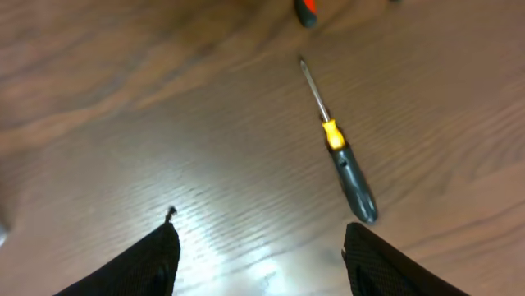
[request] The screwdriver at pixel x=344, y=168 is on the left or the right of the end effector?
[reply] Right.
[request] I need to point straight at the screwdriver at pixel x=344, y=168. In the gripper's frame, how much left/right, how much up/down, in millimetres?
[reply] Right by 67mm; down by 32mm.
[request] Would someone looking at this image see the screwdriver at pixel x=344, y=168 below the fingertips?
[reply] No.
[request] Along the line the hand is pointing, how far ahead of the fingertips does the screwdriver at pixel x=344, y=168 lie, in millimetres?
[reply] ~115mm.
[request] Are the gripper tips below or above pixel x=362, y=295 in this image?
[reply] Above.
